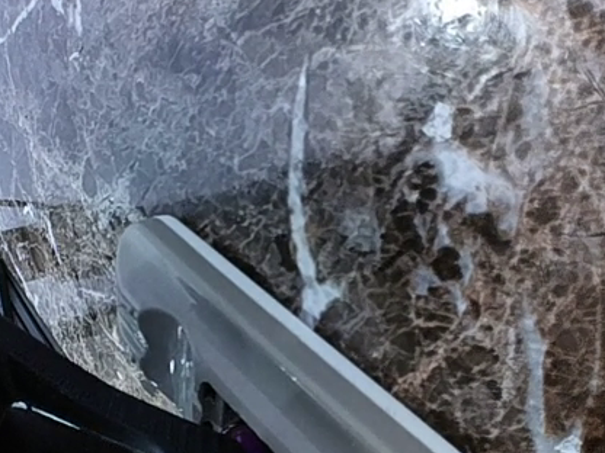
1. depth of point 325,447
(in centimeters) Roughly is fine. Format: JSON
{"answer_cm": 8}
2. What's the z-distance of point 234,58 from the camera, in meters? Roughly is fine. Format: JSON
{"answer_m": 0.11}
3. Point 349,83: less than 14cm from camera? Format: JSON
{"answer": true}
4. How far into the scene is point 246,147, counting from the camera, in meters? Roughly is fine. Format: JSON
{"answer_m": 0.11}
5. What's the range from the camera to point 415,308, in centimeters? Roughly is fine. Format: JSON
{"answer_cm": 9}
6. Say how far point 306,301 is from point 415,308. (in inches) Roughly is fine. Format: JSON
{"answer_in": 1}
